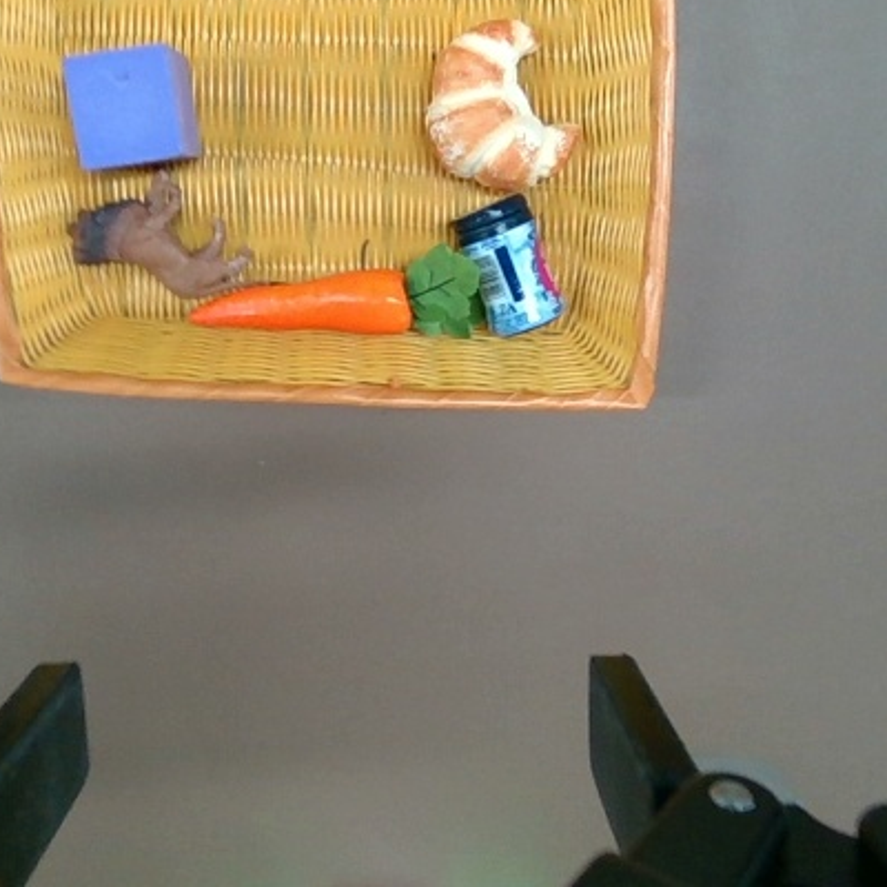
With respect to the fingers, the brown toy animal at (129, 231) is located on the left.
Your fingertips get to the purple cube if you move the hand 5 inches to the left, 7 inches up and 13 inches forward.
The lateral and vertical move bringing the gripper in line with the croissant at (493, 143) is 3 inches to the right and 6 inches up.
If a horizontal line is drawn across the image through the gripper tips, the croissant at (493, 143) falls above it.
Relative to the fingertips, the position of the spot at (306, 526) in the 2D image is higher.
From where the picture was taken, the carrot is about 21 inches away.
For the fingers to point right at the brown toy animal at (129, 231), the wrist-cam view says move up.
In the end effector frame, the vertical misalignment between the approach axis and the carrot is 2 inches up.
